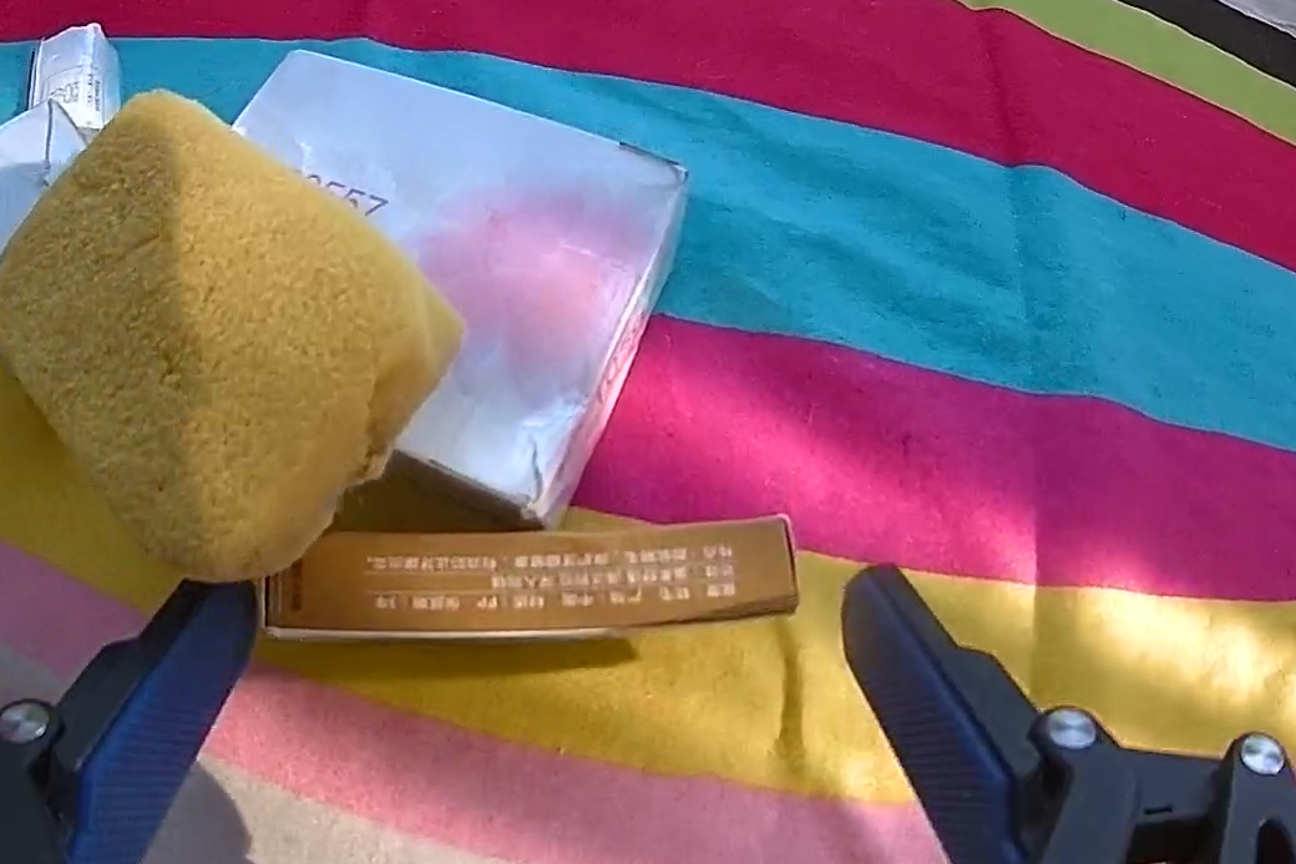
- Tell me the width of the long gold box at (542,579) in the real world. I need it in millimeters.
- 15 millimeters
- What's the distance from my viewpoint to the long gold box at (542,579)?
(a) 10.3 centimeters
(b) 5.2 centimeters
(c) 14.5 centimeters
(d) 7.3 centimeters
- a
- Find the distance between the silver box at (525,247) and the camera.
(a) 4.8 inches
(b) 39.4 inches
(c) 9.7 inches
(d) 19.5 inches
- a
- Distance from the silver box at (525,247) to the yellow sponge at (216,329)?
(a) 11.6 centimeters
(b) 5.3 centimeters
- b
